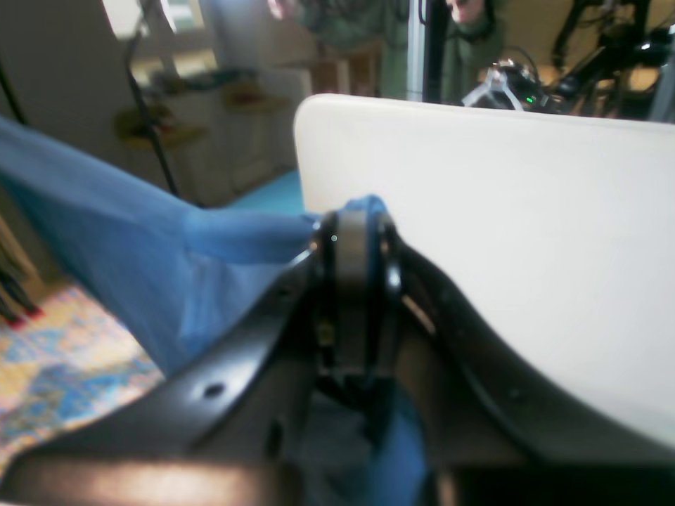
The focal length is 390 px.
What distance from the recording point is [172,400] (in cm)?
5.7

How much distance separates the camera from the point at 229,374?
0.061 meters

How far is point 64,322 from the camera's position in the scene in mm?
860

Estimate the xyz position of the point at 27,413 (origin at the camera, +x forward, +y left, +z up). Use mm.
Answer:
(682, 526, -274)

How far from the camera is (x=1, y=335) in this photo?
0.841 meters

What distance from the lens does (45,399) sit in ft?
2.307

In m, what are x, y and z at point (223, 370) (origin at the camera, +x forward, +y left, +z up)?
(0.062, 0.018, -0.019)

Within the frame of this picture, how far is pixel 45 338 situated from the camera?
824 millimetres

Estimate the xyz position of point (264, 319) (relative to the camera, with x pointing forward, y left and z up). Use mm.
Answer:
(74, 14, -13)

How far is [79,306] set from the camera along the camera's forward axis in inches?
35.44

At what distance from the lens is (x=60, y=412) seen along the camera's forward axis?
2.219 ft

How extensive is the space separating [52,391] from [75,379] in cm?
3.7

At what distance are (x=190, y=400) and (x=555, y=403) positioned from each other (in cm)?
5.3

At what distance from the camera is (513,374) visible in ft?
0.195
